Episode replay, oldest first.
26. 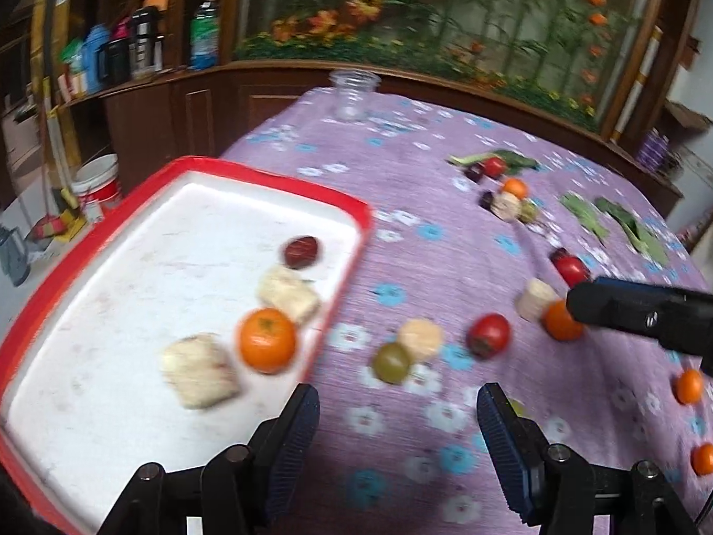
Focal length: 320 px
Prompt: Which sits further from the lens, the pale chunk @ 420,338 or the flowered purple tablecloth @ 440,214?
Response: the flowered purple tablecloth

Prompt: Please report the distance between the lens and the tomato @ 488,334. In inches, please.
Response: 8.0 inches

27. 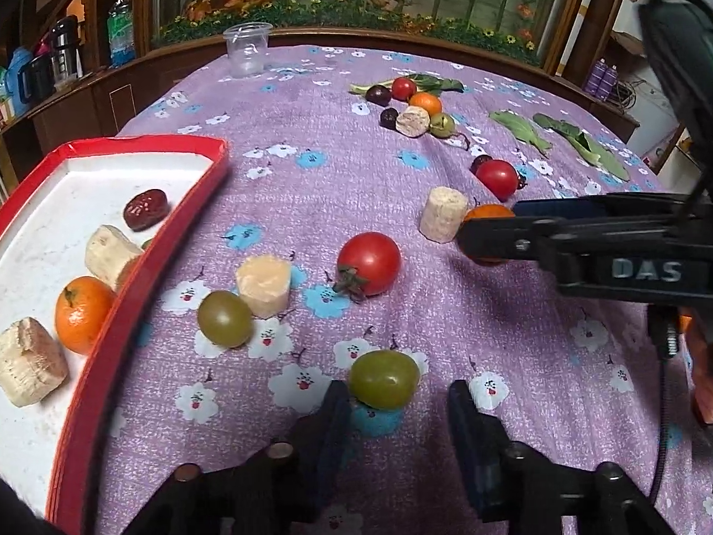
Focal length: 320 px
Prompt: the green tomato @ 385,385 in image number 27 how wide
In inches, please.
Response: 1.0 inches

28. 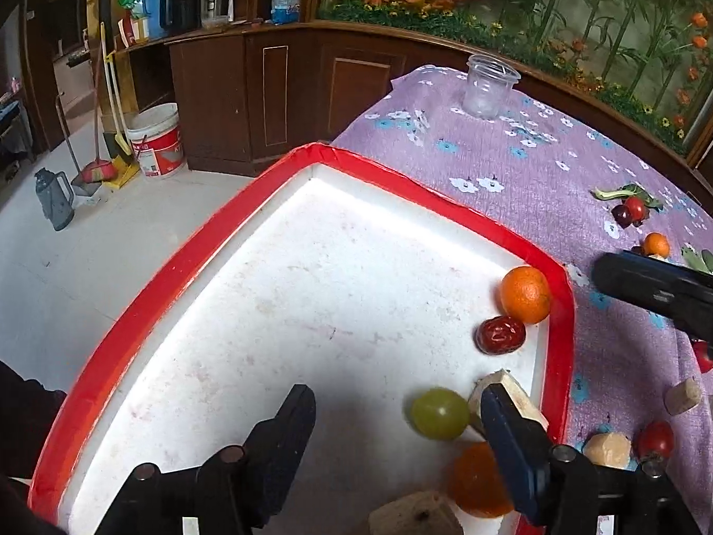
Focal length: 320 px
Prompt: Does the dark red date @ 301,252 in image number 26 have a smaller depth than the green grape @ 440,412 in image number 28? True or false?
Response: false

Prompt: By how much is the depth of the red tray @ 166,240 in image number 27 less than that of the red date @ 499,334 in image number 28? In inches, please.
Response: 1.5 inches

